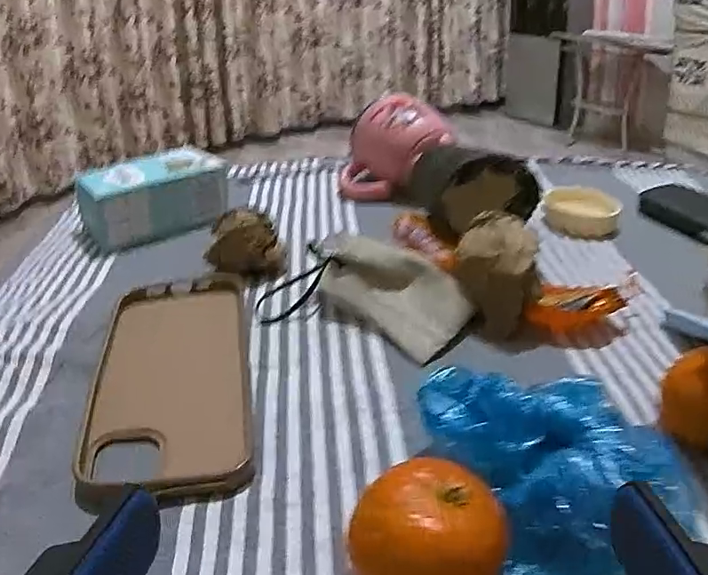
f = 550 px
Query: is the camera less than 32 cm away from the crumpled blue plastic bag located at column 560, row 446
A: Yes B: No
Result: A
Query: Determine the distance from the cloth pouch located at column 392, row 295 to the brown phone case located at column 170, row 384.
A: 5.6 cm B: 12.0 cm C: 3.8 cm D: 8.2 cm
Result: B
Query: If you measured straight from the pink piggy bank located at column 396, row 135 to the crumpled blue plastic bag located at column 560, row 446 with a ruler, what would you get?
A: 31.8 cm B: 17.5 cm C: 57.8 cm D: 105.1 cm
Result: A
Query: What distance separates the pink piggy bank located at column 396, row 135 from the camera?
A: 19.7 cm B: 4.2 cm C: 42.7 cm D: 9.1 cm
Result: C
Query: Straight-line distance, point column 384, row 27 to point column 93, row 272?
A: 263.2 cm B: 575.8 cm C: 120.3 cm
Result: A
